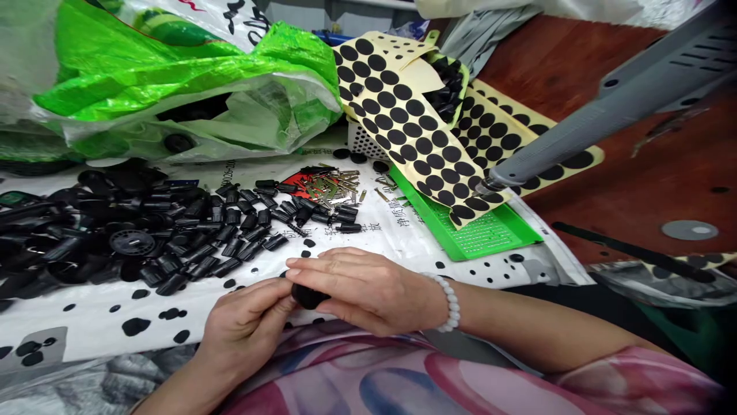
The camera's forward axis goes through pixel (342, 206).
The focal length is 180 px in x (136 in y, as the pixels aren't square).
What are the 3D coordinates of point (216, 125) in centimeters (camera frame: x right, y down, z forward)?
(-20.2, -17.3, 28.7)

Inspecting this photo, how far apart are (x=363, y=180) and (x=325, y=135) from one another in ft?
0.654

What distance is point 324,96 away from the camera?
0.651 ft

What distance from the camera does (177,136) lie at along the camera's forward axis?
0.275 meters

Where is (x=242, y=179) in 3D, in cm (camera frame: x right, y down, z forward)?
(-18.2, -6.4, 32.6)

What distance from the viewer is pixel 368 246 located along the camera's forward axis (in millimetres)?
266

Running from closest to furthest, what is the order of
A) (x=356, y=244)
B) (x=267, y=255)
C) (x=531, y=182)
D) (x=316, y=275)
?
1. (x=316, y=275)
2. (x=267, y=255)
3. (x=356, y=244)
4. (x=531, y=182)

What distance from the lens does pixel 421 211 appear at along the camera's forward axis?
30.6 cm

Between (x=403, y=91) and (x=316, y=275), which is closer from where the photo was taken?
(x=316, y=275)

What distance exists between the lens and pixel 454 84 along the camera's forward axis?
34.3 cm

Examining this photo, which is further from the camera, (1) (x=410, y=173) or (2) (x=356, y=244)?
(1) (x=410, y=173)

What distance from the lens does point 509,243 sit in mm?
293

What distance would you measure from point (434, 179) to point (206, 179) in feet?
1.329

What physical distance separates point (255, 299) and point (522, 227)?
15.83 inches

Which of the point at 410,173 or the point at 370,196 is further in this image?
the point at 370,196

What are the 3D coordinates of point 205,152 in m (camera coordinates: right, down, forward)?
(-0.217, -0.112, 0.282)

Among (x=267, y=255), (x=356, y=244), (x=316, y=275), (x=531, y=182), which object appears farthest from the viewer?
(x=531, y=182)

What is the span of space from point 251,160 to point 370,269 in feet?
1.158

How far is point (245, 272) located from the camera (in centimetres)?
22.7

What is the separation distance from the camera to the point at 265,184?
31.0cm

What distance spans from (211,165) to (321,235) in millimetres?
276

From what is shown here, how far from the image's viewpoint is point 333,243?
26.6 centimetres

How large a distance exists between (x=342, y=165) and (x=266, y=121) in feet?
0.548
